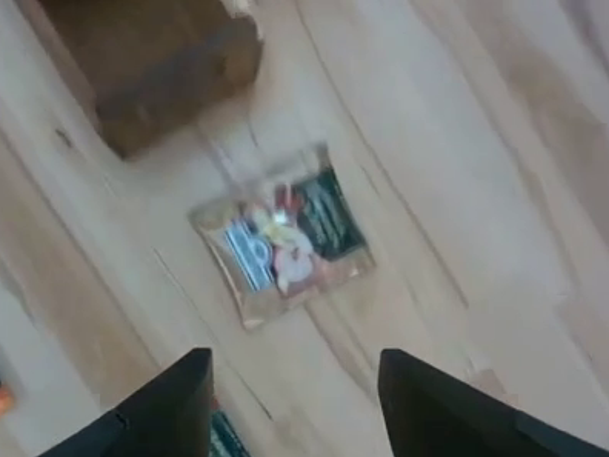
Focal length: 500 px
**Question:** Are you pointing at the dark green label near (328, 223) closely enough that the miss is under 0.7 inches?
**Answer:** no

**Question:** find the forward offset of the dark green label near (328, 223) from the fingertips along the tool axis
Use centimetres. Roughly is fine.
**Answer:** 15 centimetres

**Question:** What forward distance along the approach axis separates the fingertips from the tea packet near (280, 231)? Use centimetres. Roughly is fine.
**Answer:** 15 centimetres

